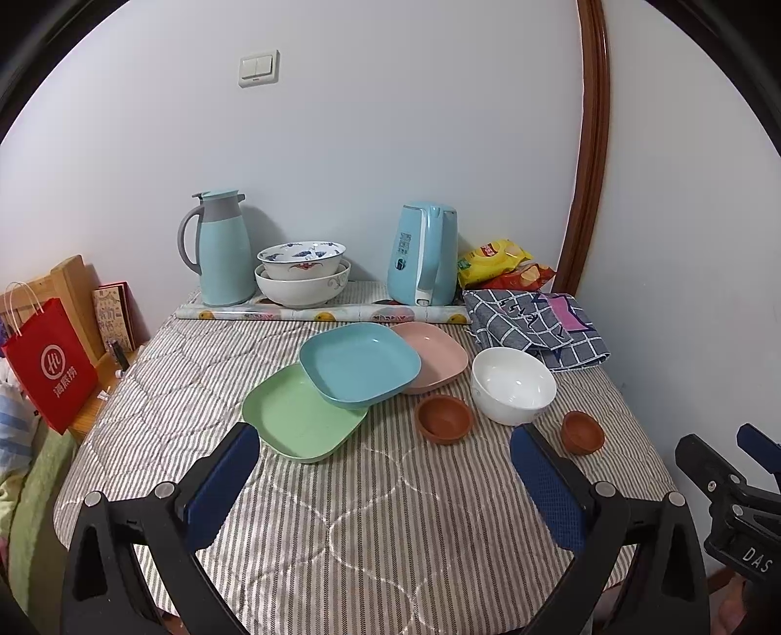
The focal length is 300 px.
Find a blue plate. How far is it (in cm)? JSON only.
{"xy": [359, 365], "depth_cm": 40.2}
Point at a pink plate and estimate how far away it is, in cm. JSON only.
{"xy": [443, 358], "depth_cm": 47.5}
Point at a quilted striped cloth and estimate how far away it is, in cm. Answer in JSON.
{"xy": [397, 534], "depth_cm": 25.0}
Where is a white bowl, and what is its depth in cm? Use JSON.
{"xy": [513, 387], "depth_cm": 40.5}
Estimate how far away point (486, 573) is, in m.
0.212
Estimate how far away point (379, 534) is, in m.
0.250
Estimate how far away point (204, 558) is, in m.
0.196
